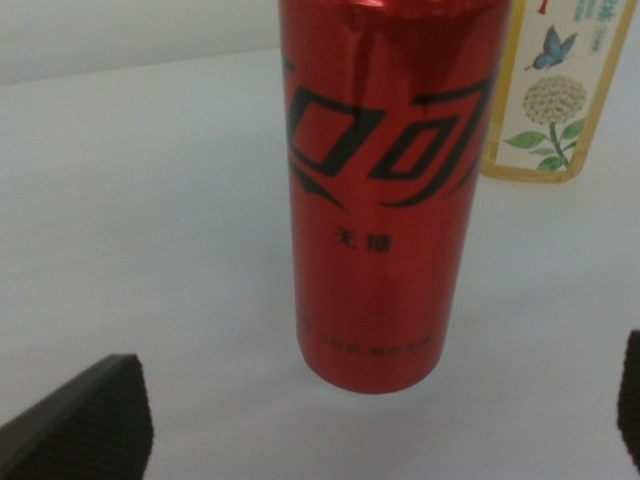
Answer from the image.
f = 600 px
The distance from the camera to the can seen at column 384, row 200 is 158 mm.
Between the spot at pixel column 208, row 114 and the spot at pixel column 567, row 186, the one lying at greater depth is the spot at pixel column 208, row 114.
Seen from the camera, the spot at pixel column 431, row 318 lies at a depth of 201 mm.
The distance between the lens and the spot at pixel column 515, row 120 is 295 mm.
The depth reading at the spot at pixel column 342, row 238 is 170 mm.
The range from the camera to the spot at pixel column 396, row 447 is 215 mm.
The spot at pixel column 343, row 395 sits 229 mm from the camera.
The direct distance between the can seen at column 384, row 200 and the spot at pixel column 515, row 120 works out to 166 mm.
